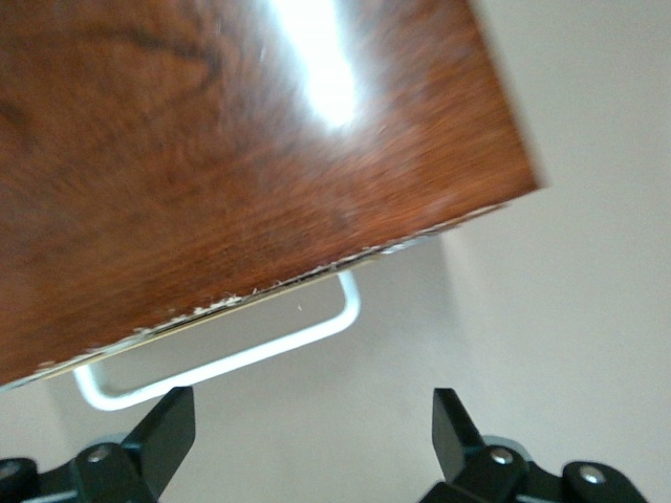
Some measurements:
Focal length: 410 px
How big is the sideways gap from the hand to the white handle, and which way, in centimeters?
Left by 12.3 cm
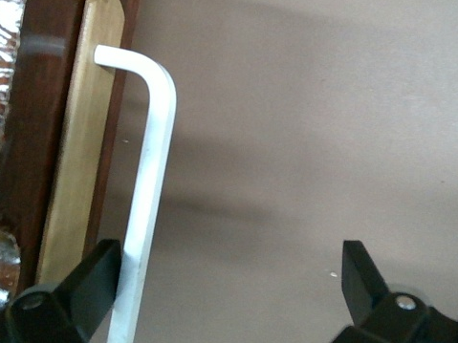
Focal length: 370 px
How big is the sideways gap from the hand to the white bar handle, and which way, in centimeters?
Left by 2.4 cm
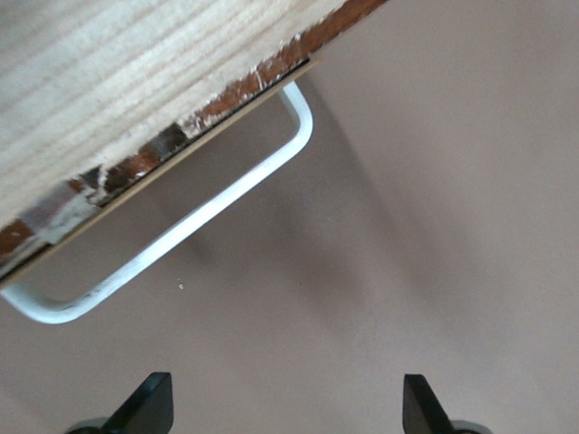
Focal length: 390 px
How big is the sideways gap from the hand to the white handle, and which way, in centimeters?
Left by 12.4 cm
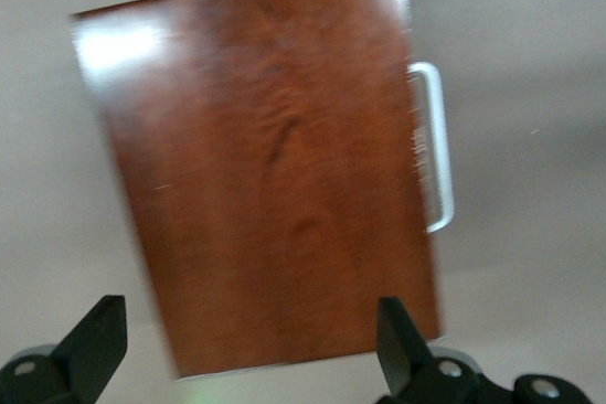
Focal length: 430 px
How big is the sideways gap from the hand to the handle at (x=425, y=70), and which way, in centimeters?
Right by 14.6 cm
